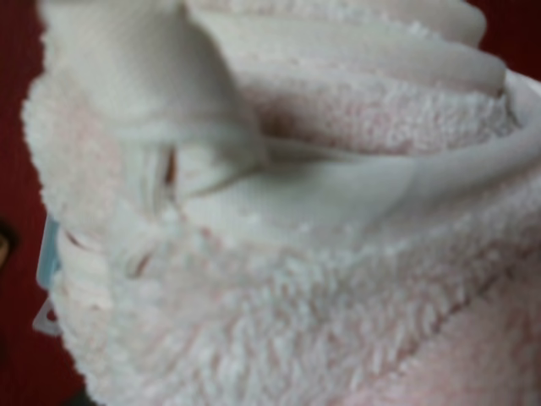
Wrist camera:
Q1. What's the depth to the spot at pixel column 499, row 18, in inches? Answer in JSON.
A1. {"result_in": 8.9}

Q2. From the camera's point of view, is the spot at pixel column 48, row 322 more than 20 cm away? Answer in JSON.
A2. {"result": true}

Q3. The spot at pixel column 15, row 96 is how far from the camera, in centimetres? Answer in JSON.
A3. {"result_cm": 26.9}

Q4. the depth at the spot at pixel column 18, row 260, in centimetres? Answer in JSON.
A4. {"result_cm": 28.7}

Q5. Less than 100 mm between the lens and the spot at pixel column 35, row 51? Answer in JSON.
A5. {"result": false}

